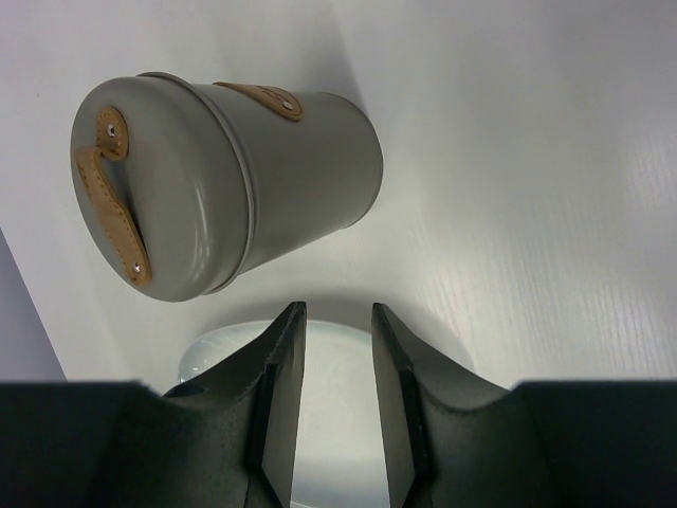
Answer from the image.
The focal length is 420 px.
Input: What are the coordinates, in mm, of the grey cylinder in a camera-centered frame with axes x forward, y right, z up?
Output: (170, -48, 30)
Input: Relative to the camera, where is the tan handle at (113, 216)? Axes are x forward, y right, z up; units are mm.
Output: (185, -103, 19)
